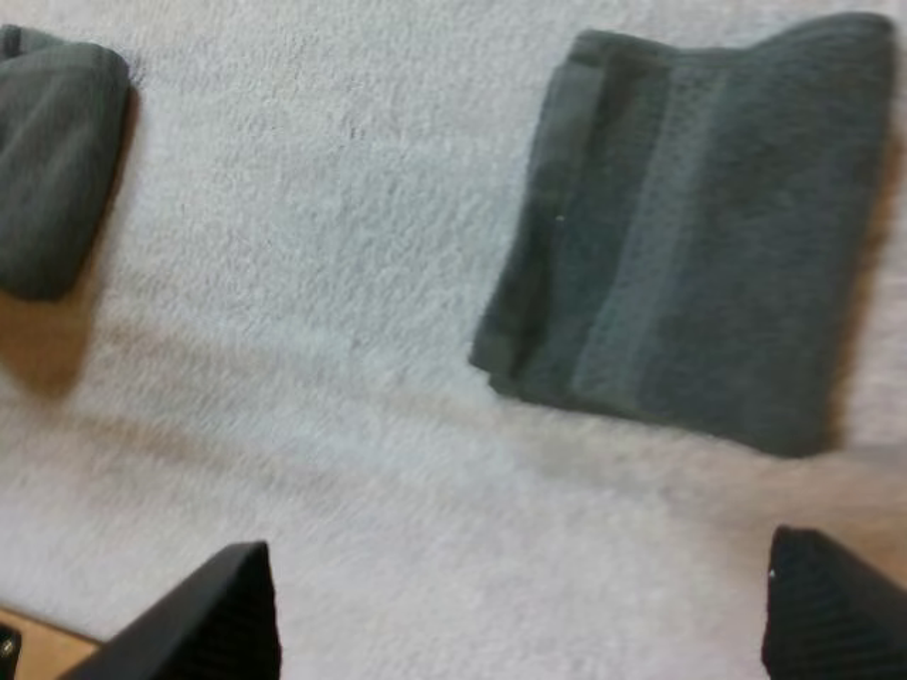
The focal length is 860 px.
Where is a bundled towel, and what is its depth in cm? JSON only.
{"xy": [57, 162], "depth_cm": 46.4}
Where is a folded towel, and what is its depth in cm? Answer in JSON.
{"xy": [695, 227], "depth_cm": 32.2}
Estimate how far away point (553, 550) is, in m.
0.336
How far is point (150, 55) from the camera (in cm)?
47.2
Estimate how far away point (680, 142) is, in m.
0.333
